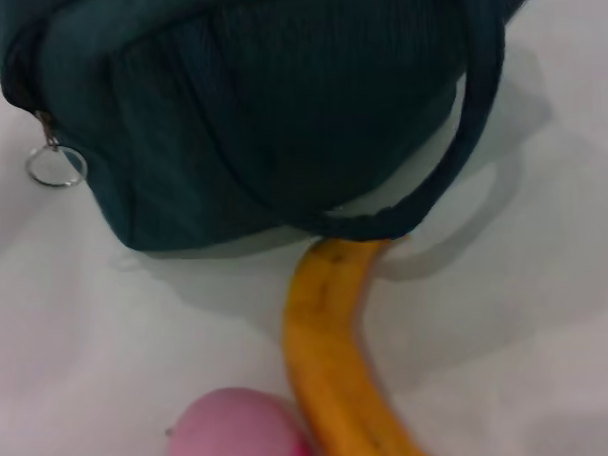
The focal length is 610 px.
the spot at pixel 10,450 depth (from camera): 0.311m.
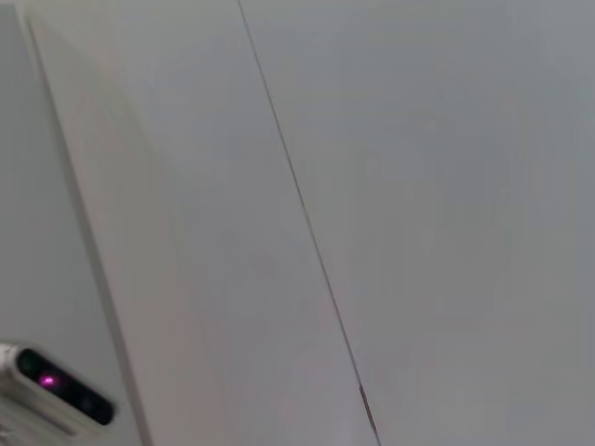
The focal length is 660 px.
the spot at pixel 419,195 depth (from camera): 0.537m.
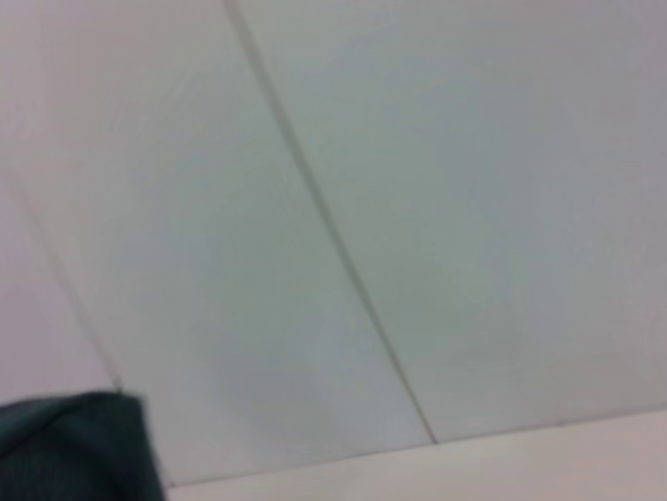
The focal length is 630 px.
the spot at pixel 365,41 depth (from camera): 0.462m.
